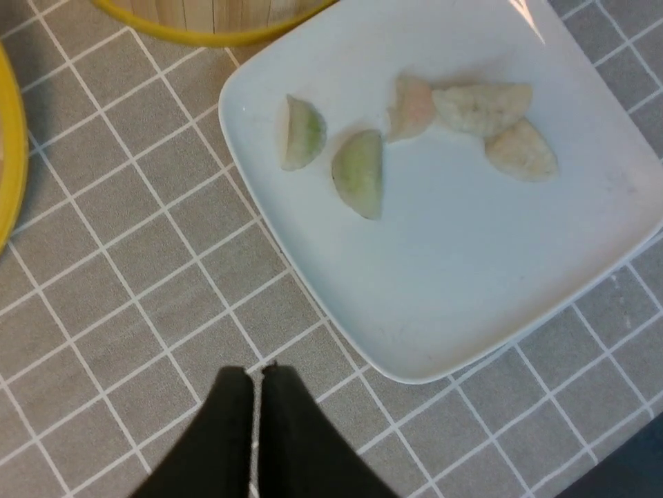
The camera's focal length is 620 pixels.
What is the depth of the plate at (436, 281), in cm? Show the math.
Actual size ~ 24.0 cm
Opposite edges: (292, 264), (585, 57)
Apparent size = sqrt((585 - 292)**2 + (264 - 57)**2) = 359 px
Distance from the camera = focal length * actual size / apparent size = 620 * 24.0 / 359 = 41.4 cm
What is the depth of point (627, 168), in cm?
41.3
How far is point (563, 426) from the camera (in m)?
0.40
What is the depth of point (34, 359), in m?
0.39
